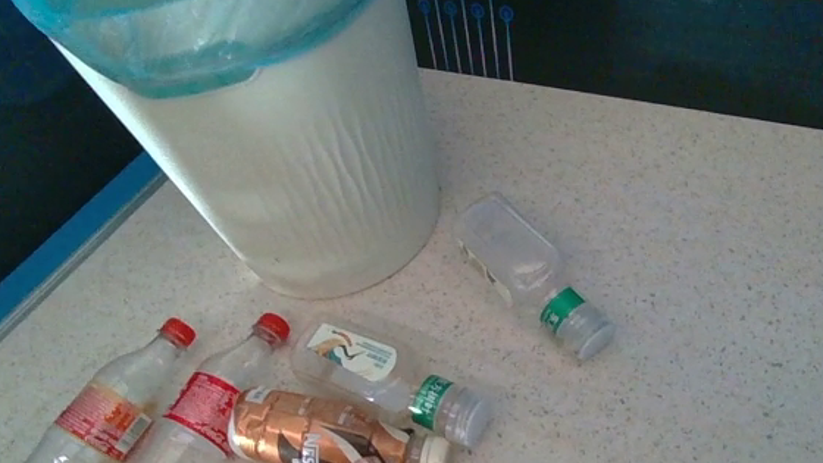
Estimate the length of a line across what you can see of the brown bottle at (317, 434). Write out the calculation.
Actual size ≈ 16.3 cm
Opposite edges: (231, 421), (449, 456)
Size in the image = sqrt((449 - 231)^2 + (456 - 421)^2) = 221 px
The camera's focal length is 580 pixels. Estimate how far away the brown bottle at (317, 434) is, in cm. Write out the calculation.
Depth = focal length * actual size / size in the image = 580 * 16.3 / 221 = 42.8 cm
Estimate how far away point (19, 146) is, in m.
0.671
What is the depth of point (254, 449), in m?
0.425
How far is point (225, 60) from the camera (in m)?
0.337
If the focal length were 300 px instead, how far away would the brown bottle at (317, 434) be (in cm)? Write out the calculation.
Depth = focal length * actual size / size in the image = 300 * 16.3 / 221 = 22.1 cm
